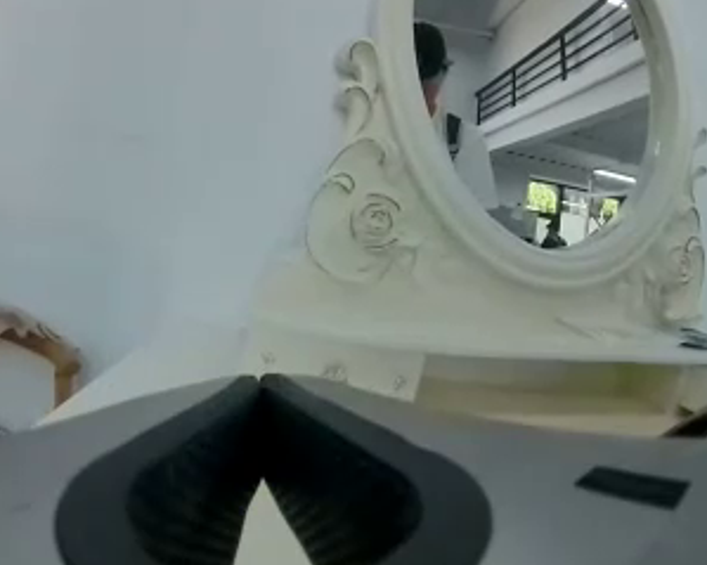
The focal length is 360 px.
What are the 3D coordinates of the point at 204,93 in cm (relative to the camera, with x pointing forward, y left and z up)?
(39.6, 19.0, 24.8)

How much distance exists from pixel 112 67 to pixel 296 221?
0.366 metres

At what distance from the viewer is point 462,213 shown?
439mm

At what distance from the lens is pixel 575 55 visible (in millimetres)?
477

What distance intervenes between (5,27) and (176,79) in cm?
40.7

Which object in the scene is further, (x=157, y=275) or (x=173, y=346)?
(x=157, y=275)

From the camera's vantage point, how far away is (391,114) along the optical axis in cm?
40.7

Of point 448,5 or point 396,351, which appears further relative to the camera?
point 448,5

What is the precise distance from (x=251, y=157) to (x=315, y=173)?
0.280 ft

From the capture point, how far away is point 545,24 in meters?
0.470

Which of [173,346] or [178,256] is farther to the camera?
[178,256]

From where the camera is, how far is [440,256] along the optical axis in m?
0.459

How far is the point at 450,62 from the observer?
0.459 metres

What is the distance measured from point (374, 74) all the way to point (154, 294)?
0.417 meters

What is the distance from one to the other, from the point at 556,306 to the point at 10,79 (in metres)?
0.927

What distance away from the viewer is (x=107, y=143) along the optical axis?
0.398 m

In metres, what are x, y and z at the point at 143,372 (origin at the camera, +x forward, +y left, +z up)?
(0.312, 0.197, -0.097)

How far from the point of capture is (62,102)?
376 mm

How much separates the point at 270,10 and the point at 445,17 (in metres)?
0.260

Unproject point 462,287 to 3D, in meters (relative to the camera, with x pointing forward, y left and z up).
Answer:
(0.471, -0.138, -0.008)

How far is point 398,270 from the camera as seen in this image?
1.491 ft
